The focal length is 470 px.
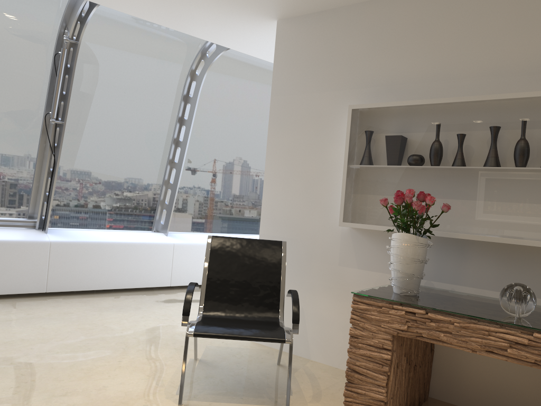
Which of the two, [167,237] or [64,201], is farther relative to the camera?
[167,237]

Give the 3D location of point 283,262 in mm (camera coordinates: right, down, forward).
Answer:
(104, 458, 3613)

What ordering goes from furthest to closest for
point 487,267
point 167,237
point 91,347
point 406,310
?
point 167,237 → point 91,347 → point 487,267 → point 406,310

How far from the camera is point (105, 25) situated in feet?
17.0

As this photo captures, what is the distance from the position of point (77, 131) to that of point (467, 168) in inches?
174

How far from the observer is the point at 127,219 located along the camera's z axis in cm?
630

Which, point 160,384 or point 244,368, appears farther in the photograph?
point 244,368

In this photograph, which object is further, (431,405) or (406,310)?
(431,405)

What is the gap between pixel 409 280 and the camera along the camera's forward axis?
9.24 ft

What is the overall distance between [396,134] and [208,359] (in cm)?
220

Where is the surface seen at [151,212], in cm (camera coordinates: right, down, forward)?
(-165, 13, 648)

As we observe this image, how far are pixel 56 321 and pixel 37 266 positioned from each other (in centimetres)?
111

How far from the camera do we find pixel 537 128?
278cm

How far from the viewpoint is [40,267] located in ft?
17.0

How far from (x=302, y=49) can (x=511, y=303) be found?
2649 millimetres

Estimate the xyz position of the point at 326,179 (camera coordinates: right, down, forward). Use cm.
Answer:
(46, -19, 383)

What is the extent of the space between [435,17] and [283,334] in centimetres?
246

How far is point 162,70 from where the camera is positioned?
19.3 ft

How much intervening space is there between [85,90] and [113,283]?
2.33m

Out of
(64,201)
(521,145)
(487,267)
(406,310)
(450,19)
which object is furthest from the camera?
(64,201)

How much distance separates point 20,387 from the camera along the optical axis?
2.84 meters

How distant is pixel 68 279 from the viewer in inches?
212

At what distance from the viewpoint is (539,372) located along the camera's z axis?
9.36ft
